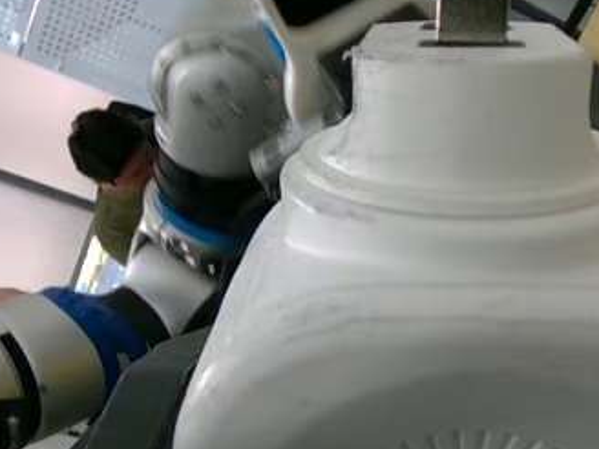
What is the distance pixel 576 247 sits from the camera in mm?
61

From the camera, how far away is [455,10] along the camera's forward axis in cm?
7.0

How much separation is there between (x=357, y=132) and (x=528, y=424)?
0.031 meters

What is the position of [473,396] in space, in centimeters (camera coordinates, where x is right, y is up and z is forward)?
(1.5, -1.5, 5.8)

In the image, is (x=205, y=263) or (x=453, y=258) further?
(x=205, y=263)

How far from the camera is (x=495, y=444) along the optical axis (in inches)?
2.36

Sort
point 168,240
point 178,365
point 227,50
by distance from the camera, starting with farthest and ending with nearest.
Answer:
point 168,240, point 227,50, point 178,365

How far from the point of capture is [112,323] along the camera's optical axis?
0.337 meters

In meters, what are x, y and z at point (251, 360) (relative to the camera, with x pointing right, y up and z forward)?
(-0.004, -0.012, 0.061)

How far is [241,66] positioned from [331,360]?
0.244m

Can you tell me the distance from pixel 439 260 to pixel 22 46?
4.618 feet

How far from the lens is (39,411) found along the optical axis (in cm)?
30.5

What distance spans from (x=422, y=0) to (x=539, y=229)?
0.154 metres

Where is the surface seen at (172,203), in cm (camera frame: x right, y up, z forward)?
(-5.6, 0.9, 33.4)

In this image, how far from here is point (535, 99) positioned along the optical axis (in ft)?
0.197

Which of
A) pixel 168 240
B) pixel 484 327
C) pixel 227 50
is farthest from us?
pixel 168 240

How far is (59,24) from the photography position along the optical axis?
4.373 feet

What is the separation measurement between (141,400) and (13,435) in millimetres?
253

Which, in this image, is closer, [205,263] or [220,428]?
[220,428]

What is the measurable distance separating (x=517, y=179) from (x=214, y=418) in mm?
34

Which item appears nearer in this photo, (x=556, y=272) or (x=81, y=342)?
(x=556, y=272)

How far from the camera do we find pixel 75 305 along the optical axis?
338 millimetres

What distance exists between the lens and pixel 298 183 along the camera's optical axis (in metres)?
0.073
